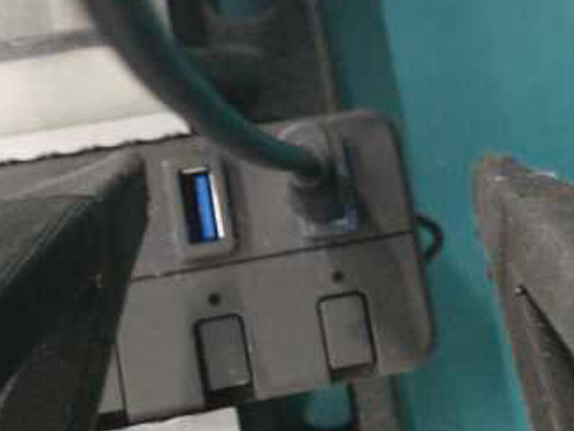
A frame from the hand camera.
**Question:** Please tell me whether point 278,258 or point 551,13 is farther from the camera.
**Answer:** Point 551,13

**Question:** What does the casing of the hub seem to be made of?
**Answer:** It looks like it is made of dark grey or black plastic.

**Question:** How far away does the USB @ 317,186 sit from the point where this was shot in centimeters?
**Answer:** 18.0 cm

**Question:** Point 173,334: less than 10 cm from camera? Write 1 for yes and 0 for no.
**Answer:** 0

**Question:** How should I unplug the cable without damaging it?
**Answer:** Hold the hub steady, grip the plug itself rather than the cable, and pull it straight out.

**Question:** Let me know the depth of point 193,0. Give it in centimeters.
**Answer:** 24.0 cm

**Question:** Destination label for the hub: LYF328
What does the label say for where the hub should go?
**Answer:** LYF328

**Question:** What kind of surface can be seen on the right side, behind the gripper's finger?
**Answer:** It is a plain teal surface.

